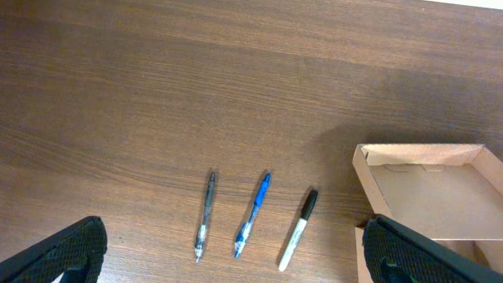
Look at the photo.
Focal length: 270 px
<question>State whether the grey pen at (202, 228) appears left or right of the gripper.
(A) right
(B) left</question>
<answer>(B) left</answer>
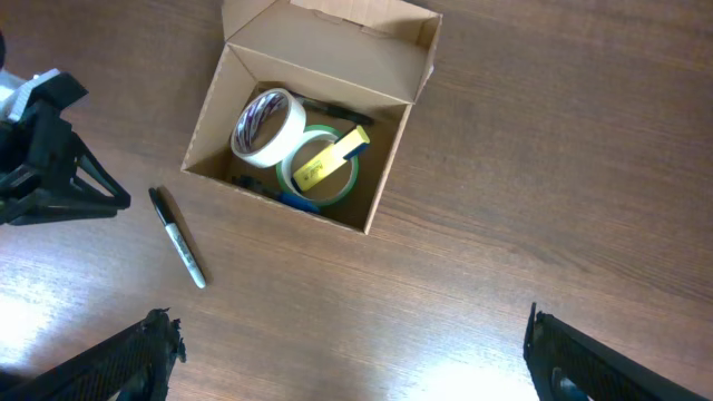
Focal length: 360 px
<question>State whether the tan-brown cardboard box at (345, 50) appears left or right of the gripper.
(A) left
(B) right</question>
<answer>(A) left</answer>
